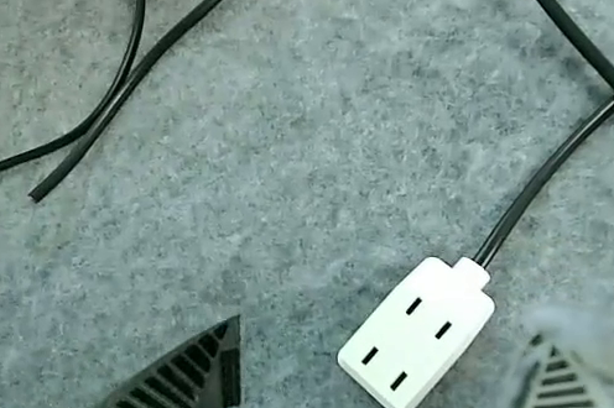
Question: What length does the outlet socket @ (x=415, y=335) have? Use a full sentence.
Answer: At full length, the outlet socket @ (x=415, y=335) measures close to 0.056 m.

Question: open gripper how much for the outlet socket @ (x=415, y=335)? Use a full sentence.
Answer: From the image, the width of the outlet socket @ (x=415, y=335) is estimated at 0.029 m.

